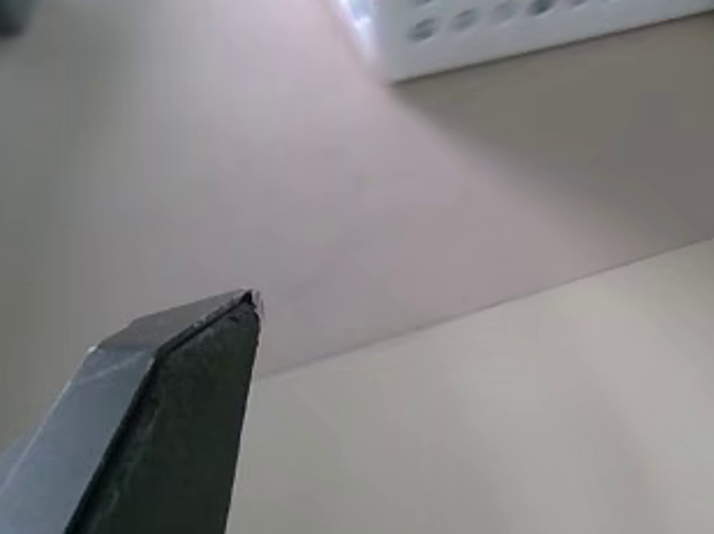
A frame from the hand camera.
The camera sees the spot at column 504, row 276 at a depth of twenty-seven centimetres.
In camera coordinates, the spot at column 320, row 35 has a depth of thirty-four centimetres.
Comparing the spot at column 144, row 250 and the spot at column 576, row 414, the more distant object is the spot at column 144, row 250.
The image puts the spot at column 105, row 260 at a depth of twenty-eight centimetres.
The distance from the camera to the spot at column 534, row 329 is twenty-five centimetres.
The spot at column 204, row 225 lies at roughly twenty-eight centimetres from the camera.
